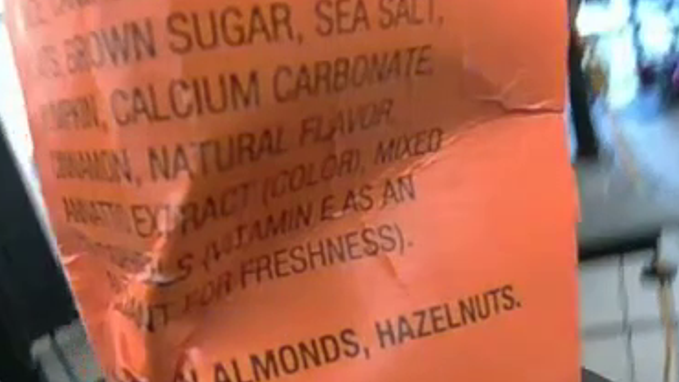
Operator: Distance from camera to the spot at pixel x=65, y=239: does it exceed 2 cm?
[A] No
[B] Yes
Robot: B
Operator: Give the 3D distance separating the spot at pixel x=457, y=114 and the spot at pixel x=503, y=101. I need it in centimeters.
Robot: 0.6 cm.
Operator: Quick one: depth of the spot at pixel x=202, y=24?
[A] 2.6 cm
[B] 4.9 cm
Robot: B
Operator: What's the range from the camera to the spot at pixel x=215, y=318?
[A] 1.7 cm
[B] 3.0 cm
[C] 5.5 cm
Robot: C
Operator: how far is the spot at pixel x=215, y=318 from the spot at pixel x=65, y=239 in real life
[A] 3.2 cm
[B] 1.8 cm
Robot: B
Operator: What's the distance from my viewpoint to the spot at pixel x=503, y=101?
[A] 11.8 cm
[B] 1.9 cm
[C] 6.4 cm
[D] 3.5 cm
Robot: C
